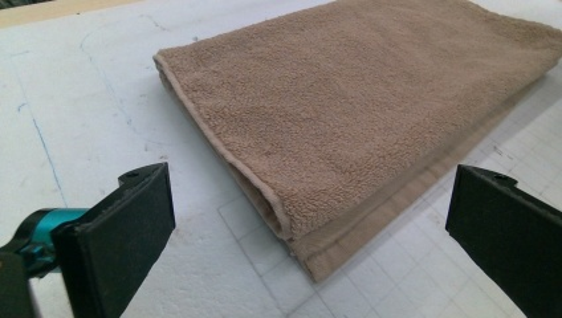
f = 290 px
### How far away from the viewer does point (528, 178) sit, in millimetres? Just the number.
216

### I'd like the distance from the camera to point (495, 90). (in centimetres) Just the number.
22.4

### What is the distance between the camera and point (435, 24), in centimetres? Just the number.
29.7

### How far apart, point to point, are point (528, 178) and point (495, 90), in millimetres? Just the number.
71

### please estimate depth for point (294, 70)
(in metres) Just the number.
0.225

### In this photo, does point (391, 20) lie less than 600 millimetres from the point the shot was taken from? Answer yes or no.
yes

